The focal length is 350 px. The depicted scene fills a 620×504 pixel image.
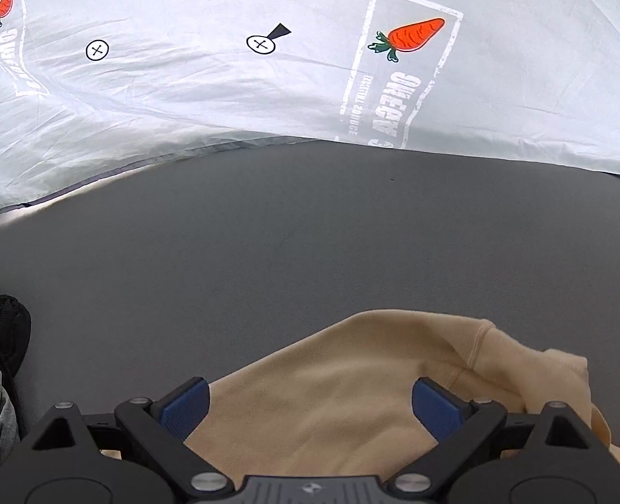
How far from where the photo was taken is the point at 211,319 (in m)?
0.273

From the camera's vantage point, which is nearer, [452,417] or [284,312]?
[452,417]

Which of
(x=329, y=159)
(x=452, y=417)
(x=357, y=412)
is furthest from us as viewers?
(x=329, y=159)

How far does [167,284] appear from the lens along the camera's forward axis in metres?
0.301

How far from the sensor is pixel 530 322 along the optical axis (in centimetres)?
24.5

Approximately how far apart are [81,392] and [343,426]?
8.92 inches

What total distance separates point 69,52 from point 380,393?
475 mm

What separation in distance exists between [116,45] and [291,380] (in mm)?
385

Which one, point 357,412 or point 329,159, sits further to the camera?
point 329,159

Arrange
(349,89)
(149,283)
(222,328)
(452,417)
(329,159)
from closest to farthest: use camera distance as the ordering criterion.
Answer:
(452,417) < (222,328) < (149,283) < (349,89) < (329,159)

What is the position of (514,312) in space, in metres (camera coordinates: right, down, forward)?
(0.174, 0.046, 0.253)

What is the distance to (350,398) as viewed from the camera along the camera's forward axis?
0.207 meters

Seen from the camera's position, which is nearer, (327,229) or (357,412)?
(357,412)

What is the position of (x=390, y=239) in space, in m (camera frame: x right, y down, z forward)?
(0.074, -0.012, 0.312)

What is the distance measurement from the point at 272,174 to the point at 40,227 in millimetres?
357

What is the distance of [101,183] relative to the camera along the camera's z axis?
433 mm

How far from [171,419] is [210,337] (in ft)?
0.551

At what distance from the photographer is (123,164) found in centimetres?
43.5

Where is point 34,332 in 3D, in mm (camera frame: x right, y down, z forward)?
(-303, 75, 280)

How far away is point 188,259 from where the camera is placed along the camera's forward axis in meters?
0.318

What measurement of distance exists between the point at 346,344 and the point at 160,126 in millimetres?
366

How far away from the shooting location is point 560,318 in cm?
24.3

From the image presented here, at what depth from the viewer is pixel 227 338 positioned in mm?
260
